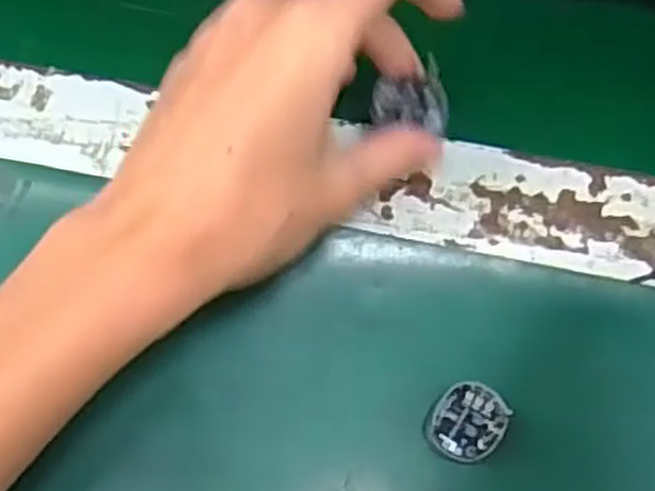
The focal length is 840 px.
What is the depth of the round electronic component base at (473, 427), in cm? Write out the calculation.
Edge pixels: (489, 386), (447, 458)
True size ≈ 3.0 cm
Size in pixels = sqrt((489 - 447)^2 + (458 - 386)^2) = 83 px
Distance from the camera = focal length * true size / size in pixels = 840 * 3.0 / 83 = 30.4 cm
